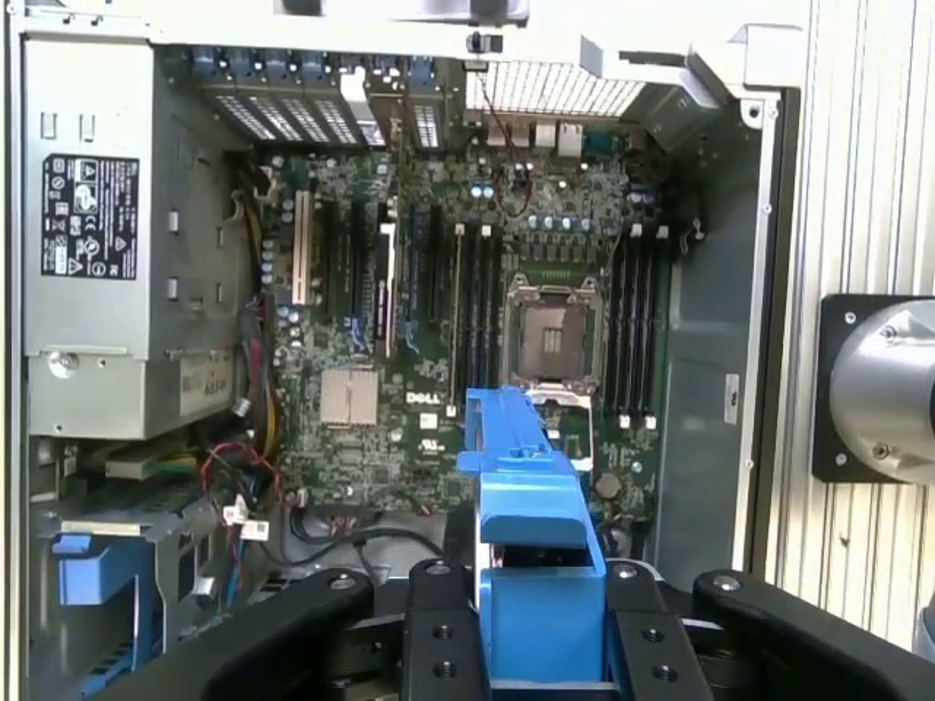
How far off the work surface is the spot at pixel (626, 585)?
36.3 cm
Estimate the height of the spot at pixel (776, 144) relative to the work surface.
15.8 cm
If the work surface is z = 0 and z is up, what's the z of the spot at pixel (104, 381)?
14.5 cm
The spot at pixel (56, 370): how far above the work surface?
14.4 cm
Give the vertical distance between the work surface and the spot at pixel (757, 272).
15.8 cm
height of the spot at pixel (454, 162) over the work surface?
0.0 cm
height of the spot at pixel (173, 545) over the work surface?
12.3 cm
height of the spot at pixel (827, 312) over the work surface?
0.0 cm
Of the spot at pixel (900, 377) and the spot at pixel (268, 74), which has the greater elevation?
the spot at pixel (268, 74)
